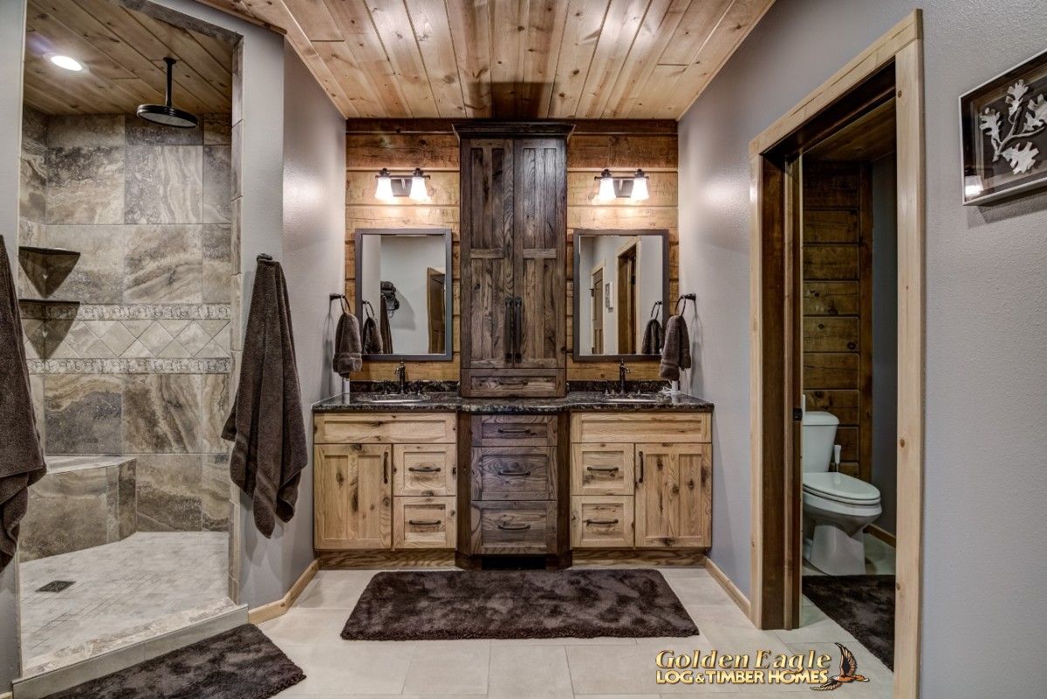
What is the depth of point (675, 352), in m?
3.148
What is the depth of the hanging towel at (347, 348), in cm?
306.2
